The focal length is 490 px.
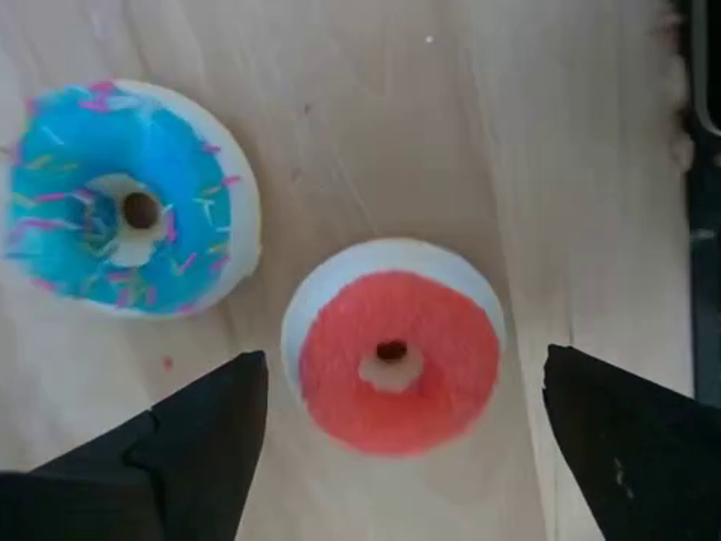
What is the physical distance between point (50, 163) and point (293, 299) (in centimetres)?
5.4

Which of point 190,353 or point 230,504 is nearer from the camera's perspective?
point 230,504

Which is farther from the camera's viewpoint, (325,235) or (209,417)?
(325,235)

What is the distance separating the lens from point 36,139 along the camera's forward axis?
8.3cm

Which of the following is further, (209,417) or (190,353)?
(190,353)

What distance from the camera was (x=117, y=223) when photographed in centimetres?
10.0

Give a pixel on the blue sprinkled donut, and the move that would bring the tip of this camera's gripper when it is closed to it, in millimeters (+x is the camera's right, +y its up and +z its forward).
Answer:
[131,196], offset (-57, 36, -9)

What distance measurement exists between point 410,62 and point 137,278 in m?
0.072

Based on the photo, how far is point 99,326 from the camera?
117 millimetres

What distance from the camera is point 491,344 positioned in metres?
0.104

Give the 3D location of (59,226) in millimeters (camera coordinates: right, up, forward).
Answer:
(-57, 8, 91)

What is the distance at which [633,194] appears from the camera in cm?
11.3

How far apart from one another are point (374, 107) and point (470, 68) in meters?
0.022

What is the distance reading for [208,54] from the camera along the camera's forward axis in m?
0.101

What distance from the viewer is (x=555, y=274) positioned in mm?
118

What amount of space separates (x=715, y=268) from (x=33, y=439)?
17.9 centimetres

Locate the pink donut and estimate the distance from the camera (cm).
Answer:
(395,365), 10.9 cm

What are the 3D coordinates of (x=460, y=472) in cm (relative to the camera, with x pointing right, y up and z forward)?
(2.8, -5.7, 13.5)

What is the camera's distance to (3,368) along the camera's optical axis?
0.392 feet
